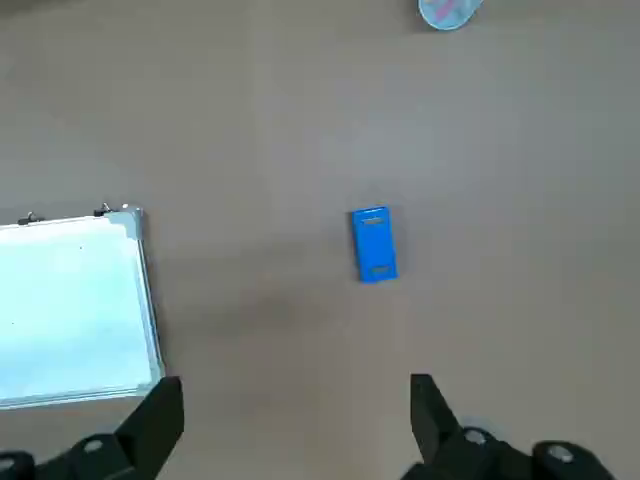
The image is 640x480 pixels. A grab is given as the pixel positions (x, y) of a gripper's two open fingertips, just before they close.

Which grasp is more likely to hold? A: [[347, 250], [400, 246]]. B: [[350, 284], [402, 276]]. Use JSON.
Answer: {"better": "A", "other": "off_balance"}

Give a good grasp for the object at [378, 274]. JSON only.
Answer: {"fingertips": [[349, 247], [397, 239]]}

